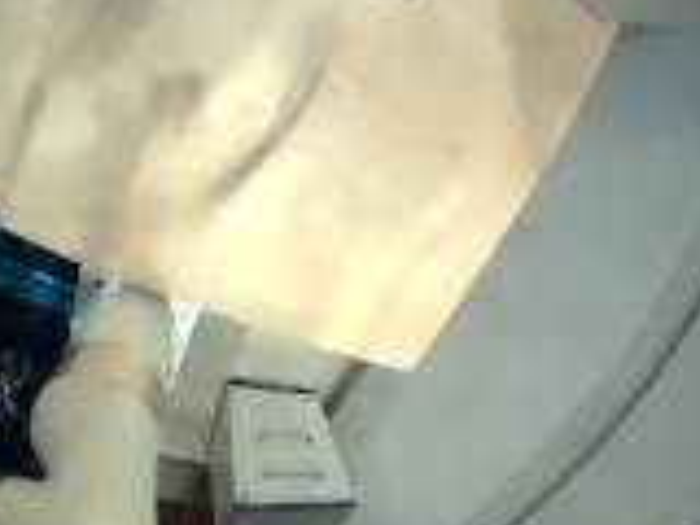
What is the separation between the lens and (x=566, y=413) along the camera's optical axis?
1.943ft

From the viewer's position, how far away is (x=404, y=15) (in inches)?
9.95

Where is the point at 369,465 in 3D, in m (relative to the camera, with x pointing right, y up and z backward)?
(0.061, -0.693, -1.000)

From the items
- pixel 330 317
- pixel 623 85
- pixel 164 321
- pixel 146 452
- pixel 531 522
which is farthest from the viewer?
pixel 623 85

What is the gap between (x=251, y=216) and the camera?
29.0cm

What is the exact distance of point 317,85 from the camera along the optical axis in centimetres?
26.1

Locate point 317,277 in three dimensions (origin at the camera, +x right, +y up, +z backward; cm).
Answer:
(-3.4, -1.6, -33.5)

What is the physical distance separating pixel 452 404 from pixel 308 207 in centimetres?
77.0

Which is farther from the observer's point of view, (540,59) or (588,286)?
(588,286)

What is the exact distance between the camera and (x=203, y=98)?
0.781 feet

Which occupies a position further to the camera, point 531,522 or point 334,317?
point 531,522

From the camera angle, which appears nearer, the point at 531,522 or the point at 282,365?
the point at 531,522

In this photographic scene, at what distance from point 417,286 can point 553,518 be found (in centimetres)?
66.0

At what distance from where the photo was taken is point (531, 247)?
79.3cm

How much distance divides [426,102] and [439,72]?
3.4 cm

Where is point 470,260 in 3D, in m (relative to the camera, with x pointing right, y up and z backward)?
(0.148, 0.003, -0.387)

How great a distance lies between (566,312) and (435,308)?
482 millimetres

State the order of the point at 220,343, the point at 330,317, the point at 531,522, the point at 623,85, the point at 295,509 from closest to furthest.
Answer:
the point at 330,317
the point at 531,522
the point at 623,85
the point at 295,509
the point at 220,343

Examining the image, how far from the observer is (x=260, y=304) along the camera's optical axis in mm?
328

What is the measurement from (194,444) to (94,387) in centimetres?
144.7

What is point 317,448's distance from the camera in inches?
41.65

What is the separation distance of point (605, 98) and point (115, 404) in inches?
45.06

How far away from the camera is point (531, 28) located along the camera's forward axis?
11.27 inches
